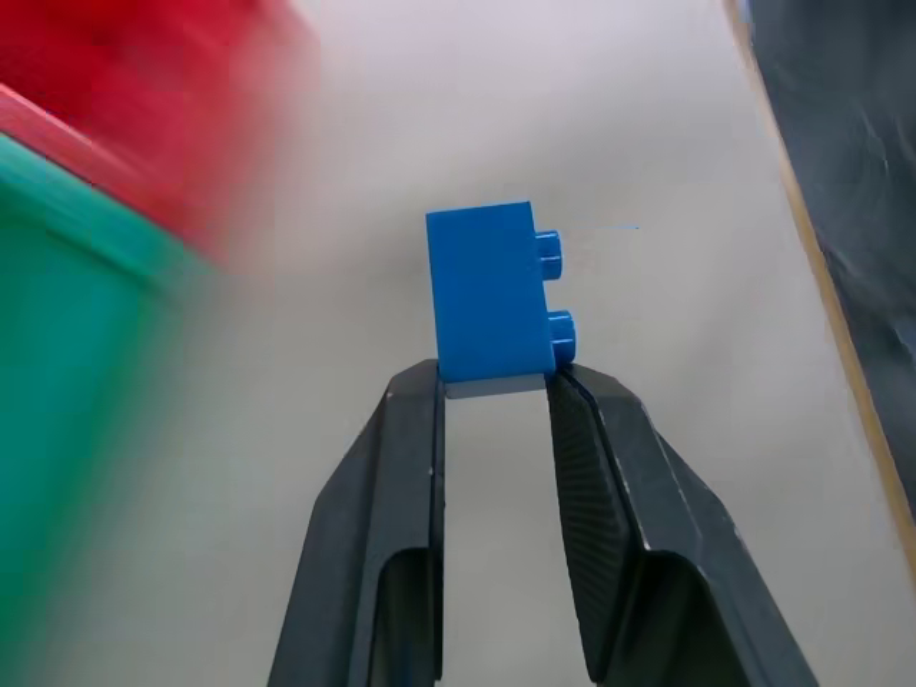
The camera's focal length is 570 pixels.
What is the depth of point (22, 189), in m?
0.14
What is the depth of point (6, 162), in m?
0.14
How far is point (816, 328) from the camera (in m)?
0.17
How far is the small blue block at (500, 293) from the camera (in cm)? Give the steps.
Physical size ≈ 3.2 cm
Opposite edges: (491, 206), (511, 391)
Apparent size = √((511 - 491)² + (391 - 206)²) = 186 px
Distance = focal length · physical size / apparent size = 570 · 3.2 / 186 = 9.8 cm
